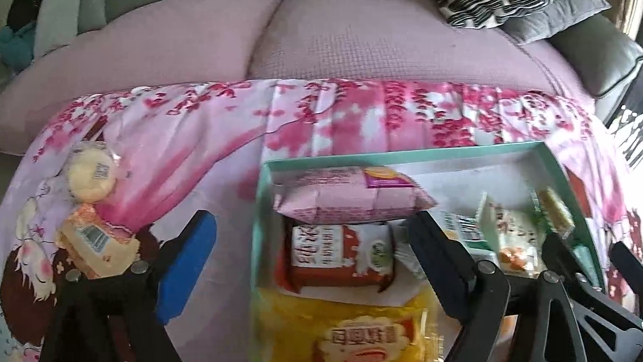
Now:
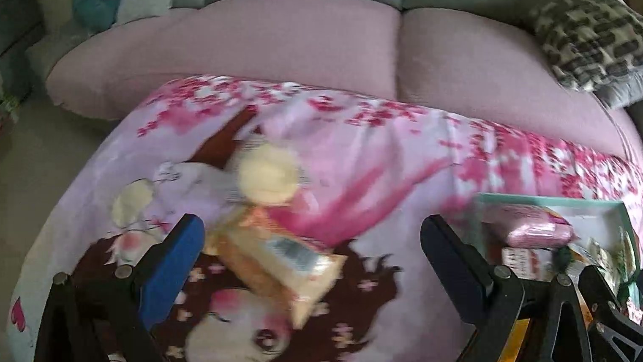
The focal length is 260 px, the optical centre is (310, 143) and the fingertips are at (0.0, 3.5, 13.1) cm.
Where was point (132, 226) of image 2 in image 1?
[25, 236]
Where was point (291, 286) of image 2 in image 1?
[91, 266]
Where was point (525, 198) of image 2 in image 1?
[351, 159]
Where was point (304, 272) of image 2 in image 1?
[100, 253]
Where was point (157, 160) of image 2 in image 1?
[40, 179]
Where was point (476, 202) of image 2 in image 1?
[265, 173]
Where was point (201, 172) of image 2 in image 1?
[62, 182]
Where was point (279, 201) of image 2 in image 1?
[95, 196]
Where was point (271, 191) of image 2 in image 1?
[89, 188]
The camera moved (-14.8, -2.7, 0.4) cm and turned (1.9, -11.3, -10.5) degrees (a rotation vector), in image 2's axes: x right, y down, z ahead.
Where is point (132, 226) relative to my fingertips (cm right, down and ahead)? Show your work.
Same point in image 1: (25, 236)
Lens distortion: too large to triangulate
Depth ≈ 21.0 cm
Right of the camera ≈ -18.1 cm
Down from the camera ≈ 8.5 cm
From the fingertips = (right, down, depth) - fingertips = (-18.1, 8.5, 21.0) - (0.0, 3.5, 13.1) = (-18.1, 5.0, 7.9) cm
Is that point where the fingertips would close? no
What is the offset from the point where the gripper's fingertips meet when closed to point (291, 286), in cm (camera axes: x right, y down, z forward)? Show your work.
Same point in image 1: (91, 266)
Lens distortion: too large to triangulate
Depth ≈ 16.0 cm
Right of the camera ≈ -1.3 cm
Down from the camera ≈ 9.9 cm
From the fingertips = (right, down, depth) - fingertips = (-1.3, 9.9, 16.0) - (0.0, 3.5, 13.1) = (-1.3, 6.4, 2.9) cm
Is that point where the fingertips would close? no
